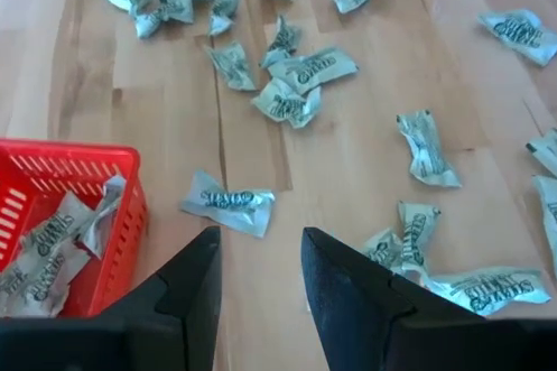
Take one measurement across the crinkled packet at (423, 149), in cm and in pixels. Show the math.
True size ≈ 5.0 cm
Edge pixels: (409, 114), (438, 185)
Size in pixels = sqrt((438 - 409)^2 + (185 - 114)^2) = 77 px
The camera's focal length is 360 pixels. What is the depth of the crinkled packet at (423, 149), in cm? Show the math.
Depth = focal length * true size / size in pixels = 360 * 5.0 / 77 = 23.4 cm
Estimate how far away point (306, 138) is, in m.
0.257
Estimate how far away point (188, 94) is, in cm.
28.6
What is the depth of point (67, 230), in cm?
23.6
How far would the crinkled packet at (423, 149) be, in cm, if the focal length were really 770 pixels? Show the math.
Depth = focal length * true size / size in pixels = 770 * 5.0 / 77 = 50.0 cm
